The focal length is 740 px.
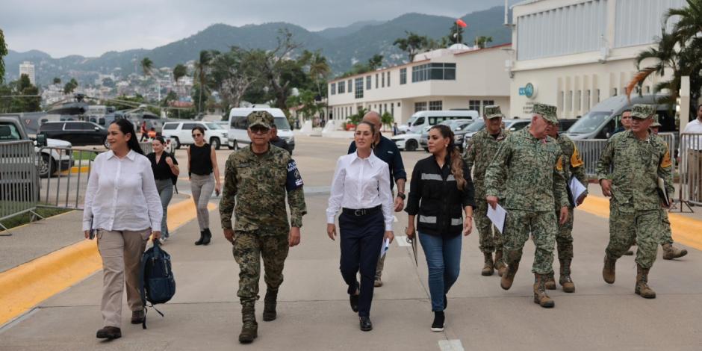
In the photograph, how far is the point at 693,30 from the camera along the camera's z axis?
2392 cm

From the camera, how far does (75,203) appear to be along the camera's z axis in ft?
44.4

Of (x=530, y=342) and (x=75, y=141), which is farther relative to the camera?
(x=75, y=141)

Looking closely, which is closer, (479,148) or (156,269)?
(156,269)

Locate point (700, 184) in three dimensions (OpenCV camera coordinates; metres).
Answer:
(5.93, 0.15, 12.57)

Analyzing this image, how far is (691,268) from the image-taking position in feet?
28.4

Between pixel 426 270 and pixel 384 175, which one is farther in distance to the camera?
pixel 426 270

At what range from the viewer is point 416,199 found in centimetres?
633

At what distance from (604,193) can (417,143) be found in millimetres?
31869

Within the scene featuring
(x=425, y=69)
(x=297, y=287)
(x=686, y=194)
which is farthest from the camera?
(x=425, y=69)

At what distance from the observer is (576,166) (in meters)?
7.44

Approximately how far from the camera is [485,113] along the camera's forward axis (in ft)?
26.4

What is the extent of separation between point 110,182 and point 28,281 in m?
2.49

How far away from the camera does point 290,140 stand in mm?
35875

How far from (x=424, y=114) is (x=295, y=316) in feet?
134

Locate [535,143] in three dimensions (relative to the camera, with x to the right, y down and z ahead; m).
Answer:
(1.72, -0.30, 6.90)

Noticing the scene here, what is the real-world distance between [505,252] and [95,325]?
12.5 ft

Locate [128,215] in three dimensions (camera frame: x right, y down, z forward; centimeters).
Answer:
(-185, 33, 614)

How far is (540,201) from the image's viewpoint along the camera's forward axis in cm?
680

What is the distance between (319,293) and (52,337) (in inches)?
103

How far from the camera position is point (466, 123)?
3878 cm

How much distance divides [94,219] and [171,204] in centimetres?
894

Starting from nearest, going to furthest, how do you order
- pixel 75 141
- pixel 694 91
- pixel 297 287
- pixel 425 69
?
pixel 297 287 < pixel 694 91 < pixel 75 141 < pixel 425 69
